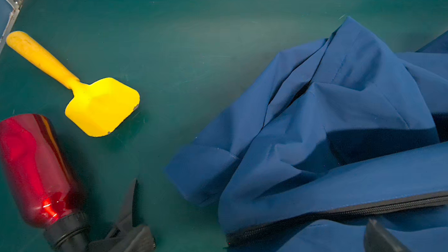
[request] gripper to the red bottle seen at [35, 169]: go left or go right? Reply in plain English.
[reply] My answer: left.
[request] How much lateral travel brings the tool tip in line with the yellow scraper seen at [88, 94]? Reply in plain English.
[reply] Best guess: 8.2in to the left.
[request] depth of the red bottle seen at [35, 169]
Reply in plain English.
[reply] 8.1in, roughly.
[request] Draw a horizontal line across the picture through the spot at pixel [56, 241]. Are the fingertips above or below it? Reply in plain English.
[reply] The fingertips appear above the spot at pixel [56, 241] in the picture.
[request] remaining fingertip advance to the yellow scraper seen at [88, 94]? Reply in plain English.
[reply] 7.5in or so.
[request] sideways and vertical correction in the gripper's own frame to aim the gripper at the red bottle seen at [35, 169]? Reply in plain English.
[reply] Move 8.3in to the left and 2.1in down.
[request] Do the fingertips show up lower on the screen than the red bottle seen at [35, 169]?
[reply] Yes.
